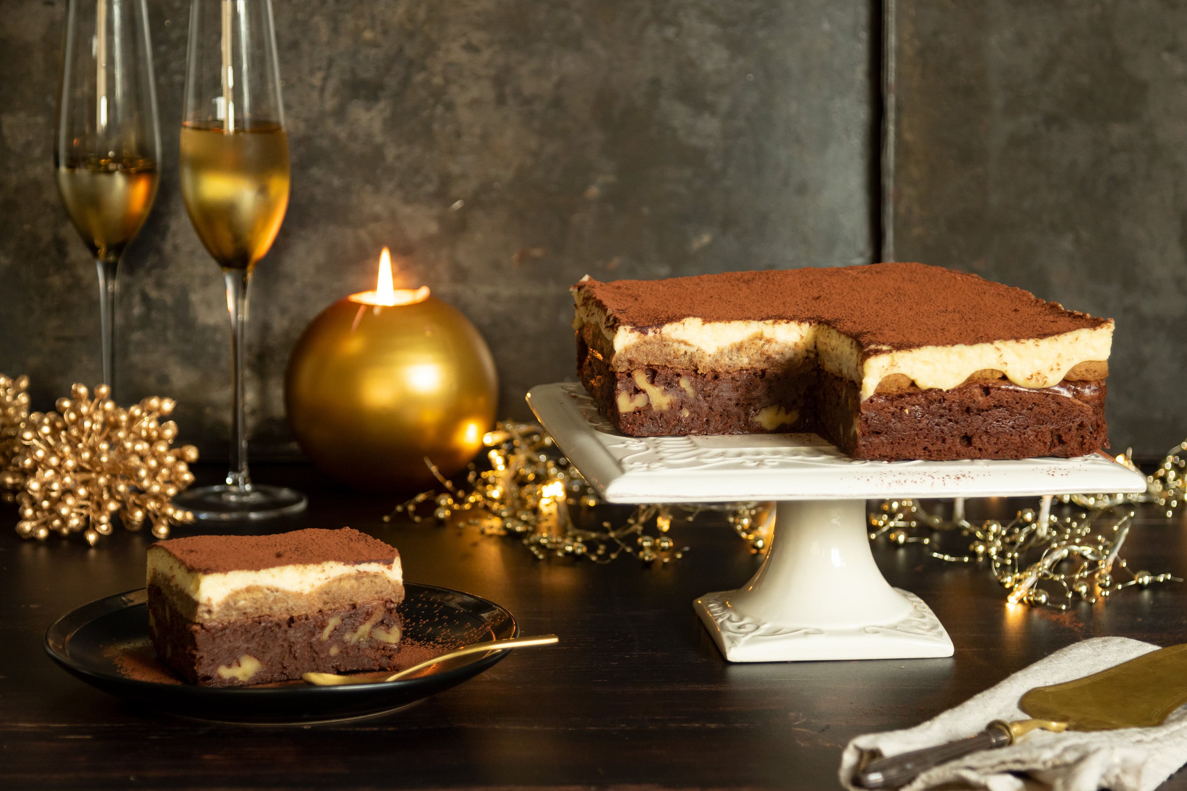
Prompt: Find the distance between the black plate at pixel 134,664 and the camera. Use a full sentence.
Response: The depth at the black plate at pixel 134,664 is 80.7 cm.

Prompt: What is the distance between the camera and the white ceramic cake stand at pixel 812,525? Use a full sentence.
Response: From the look of it, the white ceramic cake stand at pixel 812,525 is 90.6 cm from the camera.

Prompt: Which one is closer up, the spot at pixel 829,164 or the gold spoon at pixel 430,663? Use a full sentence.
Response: Depth-wise, of the spot at pixel 829,164 and the gold spoon at pixel 430,663, the nearer is the gold spoon at pixel 430,663.

